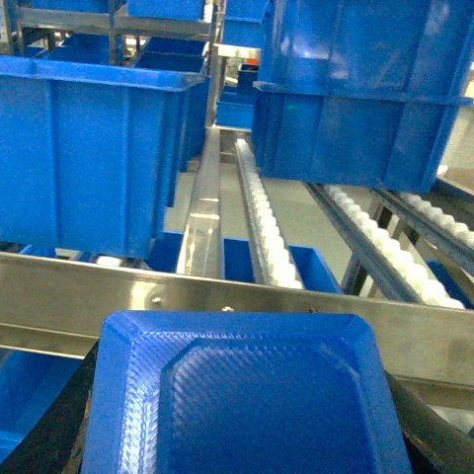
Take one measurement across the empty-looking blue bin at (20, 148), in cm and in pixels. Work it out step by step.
Real size ≈ 17.1 cm
Edges: (12, 241), (29, 58)
Size in pixels = √((29 - 12)² + (241 - 58)²) = 184 px
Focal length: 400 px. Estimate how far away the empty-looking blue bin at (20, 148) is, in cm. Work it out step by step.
Distance from the camera = focal length · real size / size in pixels = 400 · 17.1 / 184 = 37.2 cm
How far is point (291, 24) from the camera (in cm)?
66.9
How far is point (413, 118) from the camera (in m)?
0.691
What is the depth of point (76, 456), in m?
0.062
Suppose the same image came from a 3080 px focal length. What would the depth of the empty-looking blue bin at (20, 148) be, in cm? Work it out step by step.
Distance from the camera = focal length · real size / size in pixels = 3080 · 17.1 / 184 = 286.2 cm
